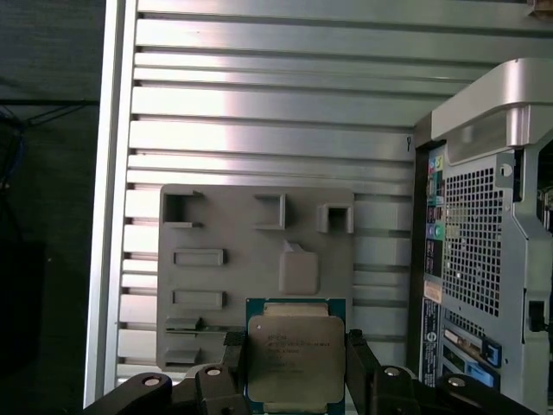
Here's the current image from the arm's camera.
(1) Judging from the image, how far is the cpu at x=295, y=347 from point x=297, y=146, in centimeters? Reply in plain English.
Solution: About 28cm, straight-line.
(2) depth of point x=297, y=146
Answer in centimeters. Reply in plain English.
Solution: That's 39cm.
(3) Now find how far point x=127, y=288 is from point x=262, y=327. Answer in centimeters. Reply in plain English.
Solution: About 30cm, straight-line.
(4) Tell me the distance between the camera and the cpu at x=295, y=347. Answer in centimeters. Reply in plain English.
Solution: Approximately 15cm.
